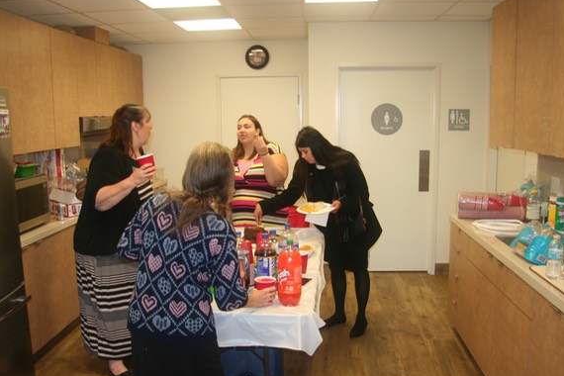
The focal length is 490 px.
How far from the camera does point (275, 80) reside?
5.51m

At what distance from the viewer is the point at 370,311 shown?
4003 millimetres

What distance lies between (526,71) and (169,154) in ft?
13.1

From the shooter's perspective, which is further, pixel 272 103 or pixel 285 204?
pixel 272 103

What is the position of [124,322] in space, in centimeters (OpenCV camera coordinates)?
(-91, 77, 281)

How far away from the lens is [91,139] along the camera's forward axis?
4.77m

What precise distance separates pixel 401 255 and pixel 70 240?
3114mm

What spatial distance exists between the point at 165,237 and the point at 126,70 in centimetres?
398

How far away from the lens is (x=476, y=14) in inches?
170

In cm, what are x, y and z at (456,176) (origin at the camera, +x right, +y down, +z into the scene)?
(169, -11, 480)

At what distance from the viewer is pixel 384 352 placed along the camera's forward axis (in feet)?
10.8

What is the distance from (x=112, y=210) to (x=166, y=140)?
10.3 feet

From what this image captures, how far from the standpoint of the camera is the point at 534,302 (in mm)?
2191

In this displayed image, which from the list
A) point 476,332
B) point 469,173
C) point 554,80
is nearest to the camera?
point 554,80

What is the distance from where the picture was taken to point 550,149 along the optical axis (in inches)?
99.2

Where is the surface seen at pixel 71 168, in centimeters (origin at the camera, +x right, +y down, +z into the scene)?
(-177, -16, 411)

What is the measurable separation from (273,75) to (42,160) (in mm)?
2602

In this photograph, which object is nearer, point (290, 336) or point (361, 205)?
point (290, 336)

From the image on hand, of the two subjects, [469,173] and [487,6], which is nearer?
[487,6]

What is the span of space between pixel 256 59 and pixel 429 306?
315cm

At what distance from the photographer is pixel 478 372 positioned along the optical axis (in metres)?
3.02

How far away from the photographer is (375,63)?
4699 millimetres

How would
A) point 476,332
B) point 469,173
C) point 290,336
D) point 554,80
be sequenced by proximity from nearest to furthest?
point 290,336 → point 554,80 → point 476,332 → point 469,173
